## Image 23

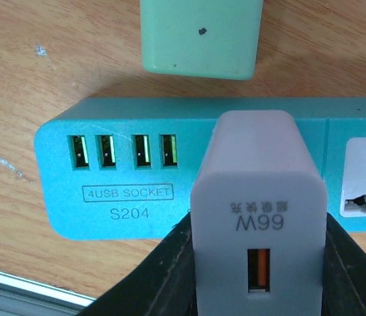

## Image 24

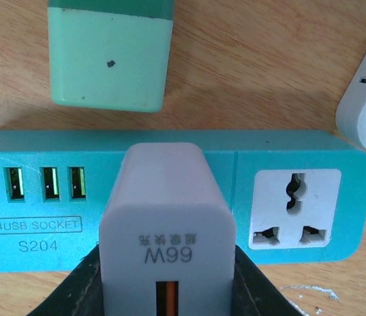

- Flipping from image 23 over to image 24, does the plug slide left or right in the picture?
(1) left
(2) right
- 1
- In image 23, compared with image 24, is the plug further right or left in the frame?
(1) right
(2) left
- 1
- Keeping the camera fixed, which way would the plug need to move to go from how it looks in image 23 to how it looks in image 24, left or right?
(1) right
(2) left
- 2
